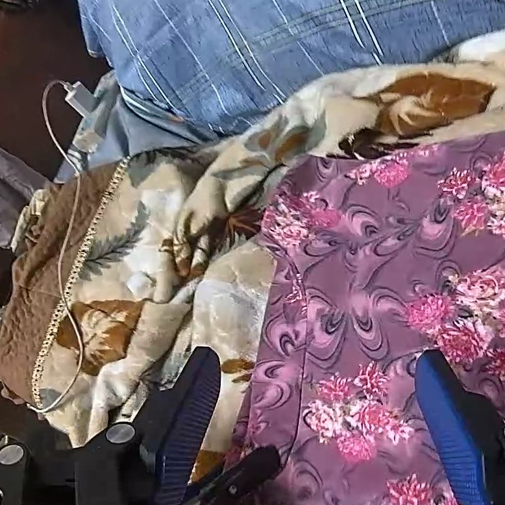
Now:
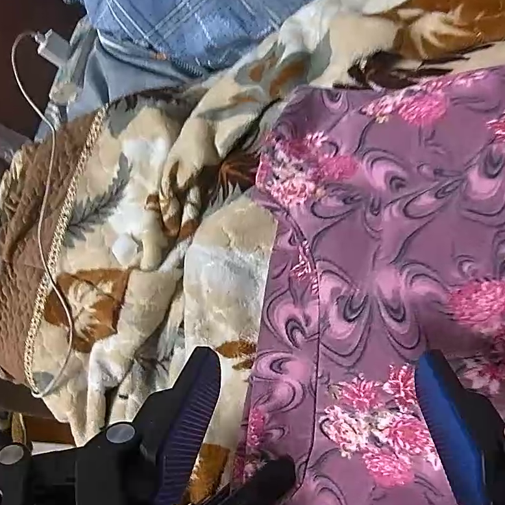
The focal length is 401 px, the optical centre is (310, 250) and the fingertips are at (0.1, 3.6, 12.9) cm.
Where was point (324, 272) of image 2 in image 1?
[311, 297]
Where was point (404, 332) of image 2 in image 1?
[370, 338]
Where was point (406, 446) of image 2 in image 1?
[372, 428]
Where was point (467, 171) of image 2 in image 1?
[421, 219]
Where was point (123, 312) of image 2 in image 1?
[134, 337]
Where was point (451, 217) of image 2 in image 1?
[408, 253]
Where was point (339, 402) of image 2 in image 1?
[320, 397]
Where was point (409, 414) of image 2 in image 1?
[374, 400]
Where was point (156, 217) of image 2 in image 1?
[169, 259]
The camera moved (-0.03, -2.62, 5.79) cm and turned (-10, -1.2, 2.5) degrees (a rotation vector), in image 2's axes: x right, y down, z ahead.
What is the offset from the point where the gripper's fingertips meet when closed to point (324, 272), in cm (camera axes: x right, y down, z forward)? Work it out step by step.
Match in image 1: (311, 297)
Lens distortion: small
Corrected for the turn = (311, 297) rotated by (10, 1.2, -2.5) degrees = (320, 227)
Disparity in y = 227 - 272 = -45 px
Pixels from centre = 227 - 250 = -23 px
Depth = (focal length * move down - pixels from centre * move ahead) / disparity = (401 * (-2.62) - (-23) * 5.79) / (-45) = (-1050.62 - (-133.17)) / (-45) = -917.45 / (-45) = 20.4 cm
Right of the camera = (x - centre x) * depth / focal length = (324 - 310) * 20.4 / 401 = 0.7 cm
Down from the camera = (y - centre y) * depth / focal length = (272 - 250) * 20.4 / 401 = 1.1 cm
From the fingertips = (right, down, depth) - fingertips = (0.7, 1.1, 20.4) - (0.1, 3.6, 12.9) = (0.6, -2.5, 7.5) cm
Between the fingers? no
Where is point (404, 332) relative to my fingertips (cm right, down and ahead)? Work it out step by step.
Match in image 1: (370, 338)
Lens distortion: small
Corrected for the turn = (370, 338) rotated by (10, 1.2, -2.5) degrees = (379, 264)
Disparity in y = 264 - 332 = -68 px
Pixels from centre = 264 - 250 = 14 px
Depth = (focal length * move down - pixels from centre * move ahead) / disparity = (401 * (-2.62) - 14 * 5.79) / (-68) = (-1050.62 - 81.06) / (-68) = -1131.68 / (-68) = 16.6 cm
Right of the camera ~ 4.0 cm
Down from the camera ~ 3.5 cm
From the fingertips = (right, down, depth) - fingertips = (4.0, 3.5, 16.6) - (0.1, 3.6, 12.9) = (3.9, -0.1, 3.7) cm
Between the fingers? no
